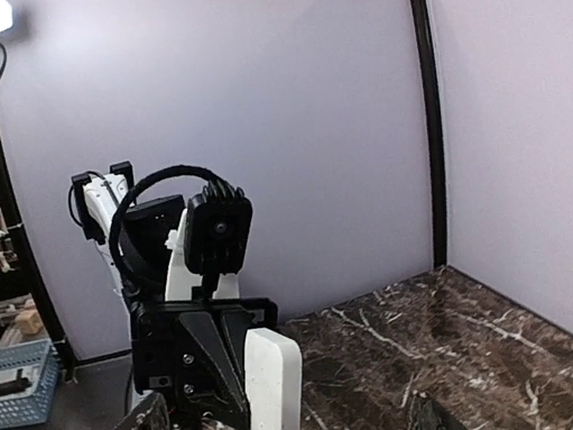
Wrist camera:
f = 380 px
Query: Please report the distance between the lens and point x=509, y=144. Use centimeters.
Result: Around 72.5 cm.
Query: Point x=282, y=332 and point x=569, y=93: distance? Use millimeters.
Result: Around 769 mm.
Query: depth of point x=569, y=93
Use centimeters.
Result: Around 54.6 cm.
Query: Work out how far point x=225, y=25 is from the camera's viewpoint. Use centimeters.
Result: Around 72.4 cm.
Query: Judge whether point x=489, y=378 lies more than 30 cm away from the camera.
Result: Yes.
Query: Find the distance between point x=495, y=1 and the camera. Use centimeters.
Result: Around 63.8 cm.
